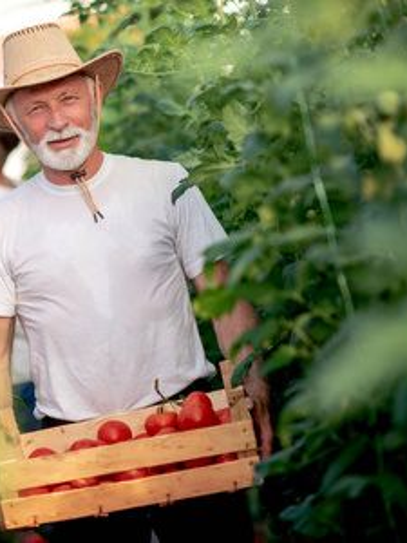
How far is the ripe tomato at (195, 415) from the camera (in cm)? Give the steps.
Opposite edges: (177, 424), (215, 412)
Actual size: about 10.3 cm
Apparent size = sqrt((215 - 177)^2 + (424 - 412)^2) = 40 px
Focal length: about 1040 px
Depth = focal length * actual size / apparent size = 1040 * 10.3 / 40 = 267.8 cm
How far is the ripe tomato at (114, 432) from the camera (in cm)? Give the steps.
Opposite edges: (97, 432), (132, 432)
Actual size: about 9.2 cm
Apparent size = 132 - 97 = 35 px
Depth = focal length * actual size / apparent size = 1040 * 9.2 / 35 = 273.4 cm
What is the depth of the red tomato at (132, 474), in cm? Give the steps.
Opposite edges: (113, 478), (150, 472)
Actual size: about 9.1 cm
Apparent size = sqrt((150 - 113)^2 + (478 - 472)^2) = 37 px
Depth = focal length * actual size / apparent size = 1040 * 9.1 / 37 = 255.8 cm
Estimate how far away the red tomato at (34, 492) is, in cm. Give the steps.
Opposite edges: (19, 494), (50, 489)
Actual size: about 7.8 cm
Apparent size = sqrt((50 - 19)^2 + (494 - 489)^2) = 31 px
Depth = focal length * actual size / apparent size = 1040 * 7.8 / 31 = 261.7 cm
